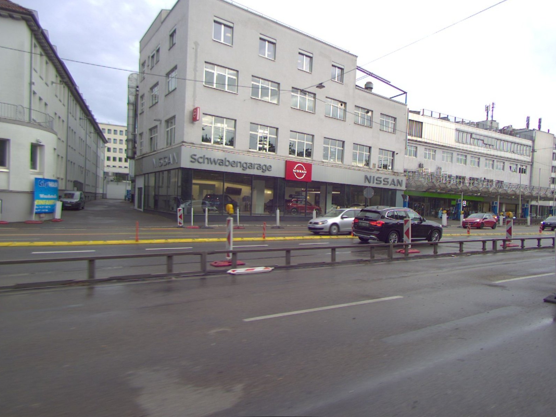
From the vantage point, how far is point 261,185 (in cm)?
3508

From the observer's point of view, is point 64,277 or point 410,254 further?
point 410,254

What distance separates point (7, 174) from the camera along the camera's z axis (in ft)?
66.6

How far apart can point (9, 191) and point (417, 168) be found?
5495cm

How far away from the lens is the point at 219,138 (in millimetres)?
28552

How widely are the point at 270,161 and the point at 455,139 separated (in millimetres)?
47735

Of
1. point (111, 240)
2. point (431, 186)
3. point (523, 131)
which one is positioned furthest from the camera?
point (523, 131)

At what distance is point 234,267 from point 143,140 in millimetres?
30308

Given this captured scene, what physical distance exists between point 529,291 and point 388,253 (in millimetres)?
4387

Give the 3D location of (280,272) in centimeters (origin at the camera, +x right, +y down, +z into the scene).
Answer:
(6, 151, 835)

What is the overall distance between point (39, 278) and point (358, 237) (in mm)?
10786

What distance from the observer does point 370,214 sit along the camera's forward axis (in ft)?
46.9

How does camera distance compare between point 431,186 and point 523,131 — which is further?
point 523,131

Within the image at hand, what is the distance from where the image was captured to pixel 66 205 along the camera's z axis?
1309 inches

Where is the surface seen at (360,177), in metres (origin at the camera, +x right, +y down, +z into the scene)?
(8.99, -3.27, 37.00)

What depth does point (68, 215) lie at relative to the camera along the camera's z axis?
2687 centimetres

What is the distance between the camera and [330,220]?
60.9 feet

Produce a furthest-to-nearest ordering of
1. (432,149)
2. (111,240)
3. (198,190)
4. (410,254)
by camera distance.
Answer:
(432,149)
(198,190)
(111,240)
(410,254)

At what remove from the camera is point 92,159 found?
63064 millimetres

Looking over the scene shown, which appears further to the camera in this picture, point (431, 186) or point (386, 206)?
point (431, 186)

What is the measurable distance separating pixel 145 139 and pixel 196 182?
657cm

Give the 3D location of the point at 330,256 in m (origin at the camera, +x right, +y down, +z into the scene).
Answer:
(1.48, 1.32, 9.66)

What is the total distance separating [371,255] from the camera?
33.6 feet
